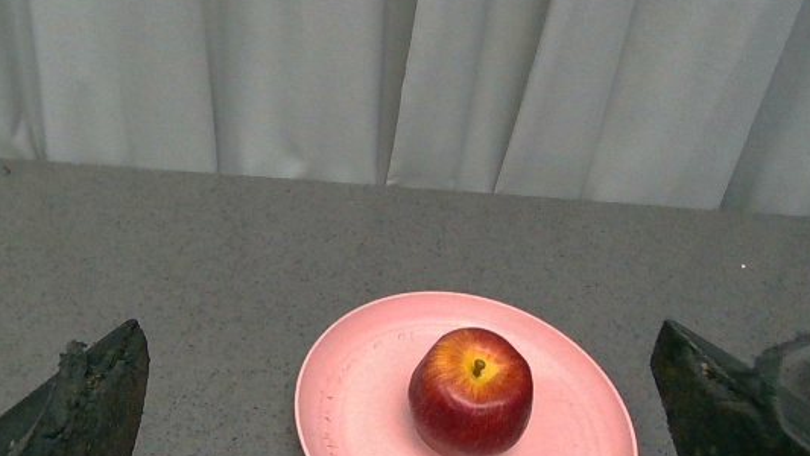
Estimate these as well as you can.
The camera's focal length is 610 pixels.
end effector tip to the apple distance: 28.7 cm
